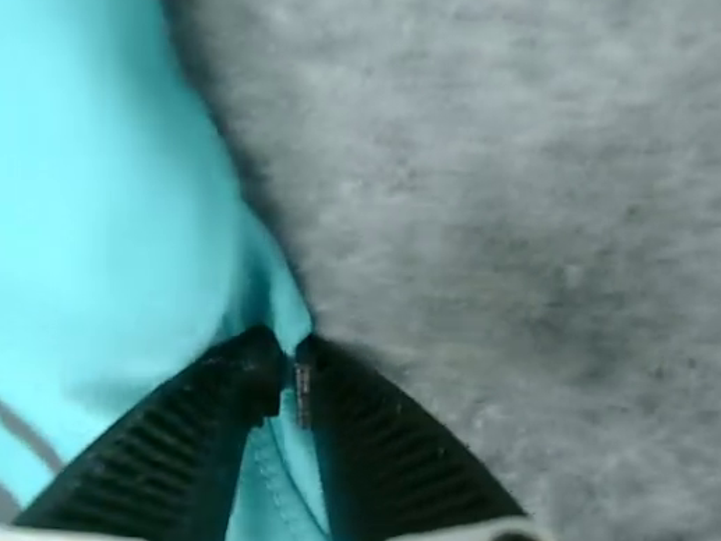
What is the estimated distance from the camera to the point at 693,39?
3.56 inches

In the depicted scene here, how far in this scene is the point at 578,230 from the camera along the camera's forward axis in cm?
10.3

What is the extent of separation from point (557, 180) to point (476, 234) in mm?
15

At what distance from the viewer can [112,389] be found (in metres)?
0.123

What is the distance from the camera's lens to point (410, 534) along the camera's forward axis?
8.3cm

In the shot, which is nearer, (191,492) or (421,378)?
(191,492)

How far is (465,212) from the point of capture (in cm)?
10.2

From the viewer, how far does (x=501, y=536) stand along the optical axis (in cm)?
8.0

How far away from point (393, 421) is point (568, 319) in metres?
0.035

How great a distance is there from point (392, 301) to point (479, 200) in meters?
0.023

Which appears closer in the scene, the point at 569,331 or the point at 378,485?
the point at 378,485

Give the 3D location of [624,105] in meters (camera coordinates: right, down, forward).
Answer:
(0.038, -0.024, 0.094)

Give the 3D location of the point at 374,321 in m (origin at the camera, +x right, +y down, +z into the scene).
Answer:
(0.002, 0.009, 0.111)

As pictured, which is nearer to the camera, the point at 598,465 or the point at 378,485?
the point at 378,485

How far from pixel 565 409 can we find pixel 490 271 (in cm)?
3.3

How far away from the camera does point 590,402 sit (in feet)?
0.391

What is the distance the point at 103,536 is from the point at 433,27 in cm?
8.0

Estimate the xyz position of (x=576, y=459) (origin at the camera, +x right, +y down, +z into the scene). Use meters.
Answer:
(0.041, 0.036, 0.126)

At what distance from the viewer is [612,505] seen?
0.131 metres

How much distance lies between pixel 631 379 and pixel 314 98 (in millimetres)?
75

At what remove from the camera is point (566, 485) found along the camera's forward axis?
0.129 metres
